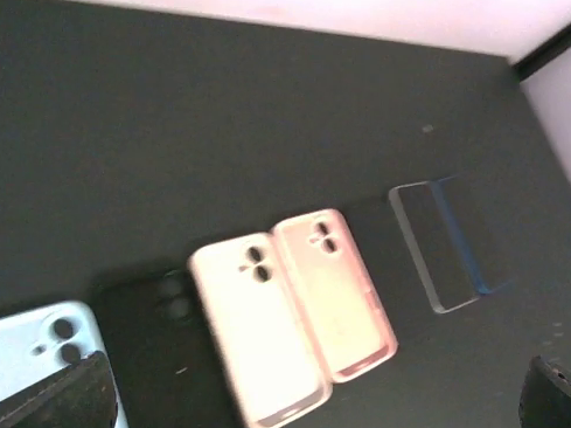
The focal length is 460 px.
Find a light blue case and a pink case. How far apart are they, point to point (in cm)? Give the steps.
Light blue case: at (16, 370), depth ≈ 27.8 cm
Pink case: at (332, 295), depth ≈ 42.1 cm
Gap in the image plane ≈ 20.0 cm
Depth gap = 42.1 − 27.8 = 14.3 cm
Total distance = √(gap in the image plane² + depth gap²) = √(20.0² + 14.3²) = 24.6 cm
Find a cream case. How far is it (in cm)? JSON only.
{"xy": [257, 342], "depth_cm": 36.7}
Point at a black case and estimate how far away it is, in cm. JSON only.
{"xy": [168, 377], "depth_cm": 32.4}
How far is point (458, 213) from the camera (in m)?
0.562
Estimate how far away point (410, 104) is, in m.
0.600
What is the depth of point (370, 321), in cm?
43.3
